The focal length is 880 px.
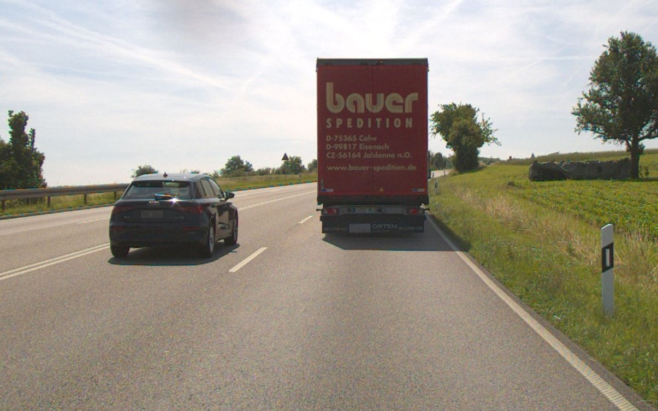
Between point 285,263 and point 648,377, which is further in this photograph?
point 285,263

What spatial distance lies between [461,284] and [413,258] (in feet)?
11.1

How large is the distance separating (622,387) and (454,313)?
11.3 feet

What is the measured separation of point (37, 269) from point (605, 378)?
9.76 metres

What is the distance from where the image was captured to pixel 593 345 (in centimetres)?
776

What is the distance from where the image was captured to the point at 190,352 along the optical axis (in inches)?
298

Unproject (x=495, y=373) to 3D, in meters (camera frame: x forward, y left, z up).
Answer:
(6.75, -1.27, -1.22)

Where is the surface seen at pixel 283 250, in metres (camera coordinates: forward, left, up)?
(16.77, 0.87, -0.82)

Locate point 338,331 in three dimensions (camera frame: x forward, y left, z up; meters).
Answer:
(8.52, -0.10, -1.15)

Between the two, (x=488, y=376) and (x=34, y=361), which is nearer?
(x=488, y=376)

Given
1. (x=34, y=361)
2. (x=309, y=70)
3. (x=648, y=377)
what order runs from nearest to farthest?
(x=648, y=377) → (x=34, y=361) → (x=309, y=70)

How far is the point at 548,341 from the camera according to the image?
8034mm

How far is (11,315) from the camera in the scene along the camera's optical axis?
942 centimetres

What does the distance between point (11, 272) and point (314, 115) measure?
8.20 metres

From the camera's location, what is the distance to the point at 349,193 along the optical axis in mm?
19743

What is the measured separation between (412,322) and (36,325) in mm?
3744

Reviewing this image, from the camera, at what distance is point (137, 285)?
39.1 ft

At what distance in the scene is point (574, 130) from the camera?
7412cm

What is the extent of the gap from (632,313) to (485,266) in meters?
5.00

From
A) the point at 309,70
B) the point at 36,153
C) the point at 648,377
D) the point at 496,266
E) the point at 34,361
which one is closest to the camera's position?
the point at 648,377

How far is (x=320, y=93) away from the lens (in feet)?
64.6

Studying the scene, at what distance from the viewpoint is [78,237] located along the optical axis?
67.4 feet
